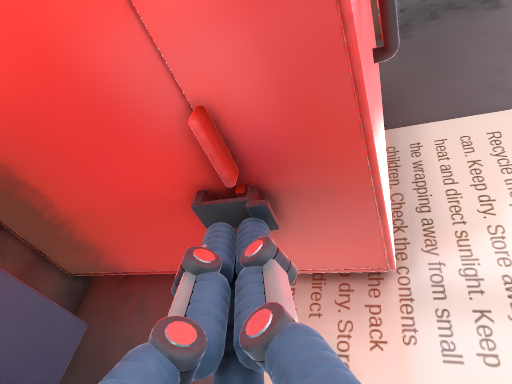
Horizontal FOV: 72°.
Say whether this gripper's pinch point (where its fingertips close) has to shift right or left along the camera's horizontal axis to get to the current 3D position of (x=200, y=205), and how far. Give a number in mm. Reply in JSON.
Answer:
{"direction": "left", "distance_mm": 20}

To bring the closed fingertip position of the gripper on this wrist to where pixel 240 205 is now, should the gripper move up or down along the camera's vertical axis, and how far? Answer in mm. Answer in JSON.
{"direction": "up", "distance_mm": 21}

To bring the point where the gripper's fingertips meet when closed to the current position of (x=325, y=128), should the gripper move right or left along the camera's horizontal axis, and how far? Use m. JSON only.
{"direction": "right", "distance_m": 0.036}

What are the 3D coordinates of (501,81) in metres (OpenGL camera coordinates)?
(0.222, 0.100, -0.320)

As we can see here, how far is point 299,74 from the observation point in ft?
0.420

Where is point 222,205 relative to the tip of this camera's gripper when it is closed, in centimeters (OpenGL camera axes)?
(-0.8, 2.1, -1.1)

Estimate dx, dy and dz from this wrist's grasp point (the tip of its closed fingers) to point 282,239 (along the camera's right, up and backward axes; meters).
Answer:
(0.024, 0.000, -0.043)

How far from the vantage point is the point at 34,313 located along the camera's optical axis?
7.86 inches

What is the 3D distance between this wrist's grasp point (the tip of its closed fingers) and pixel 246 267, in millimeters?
38

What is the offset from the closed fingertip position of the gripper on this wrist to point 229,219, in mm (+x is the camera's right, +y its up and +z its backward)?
(-6, 14, -19)

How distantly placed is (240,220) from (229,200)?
0.047 ft

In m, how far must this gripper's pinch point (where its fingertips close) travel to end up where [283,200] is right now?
0.037

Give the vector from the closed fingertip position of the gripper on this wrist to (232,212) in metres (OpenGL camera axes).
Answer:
(-0.004, 0.018, -0.014)

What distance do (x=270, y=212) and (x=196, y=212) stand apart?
4.2 centimetres

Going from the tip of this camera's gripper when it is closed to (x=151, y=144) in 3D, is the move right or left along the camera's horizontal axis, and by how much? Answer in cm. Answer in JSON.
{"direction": "left", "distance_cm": 4.2}

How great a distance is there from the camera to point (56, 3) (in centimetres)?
12.6

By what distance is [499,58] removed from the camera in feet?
1.123

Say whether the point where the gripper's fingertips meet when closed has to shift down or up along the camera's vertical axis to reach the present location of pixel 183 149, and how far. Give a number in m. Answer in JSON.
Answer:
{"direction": "up", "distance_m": 0.048}

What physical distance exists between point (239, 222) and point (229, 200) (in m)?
0.016

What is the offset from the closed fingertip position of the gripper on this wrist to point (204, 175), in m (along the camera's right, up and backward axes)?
(-0.018, 0.036, -0.015)
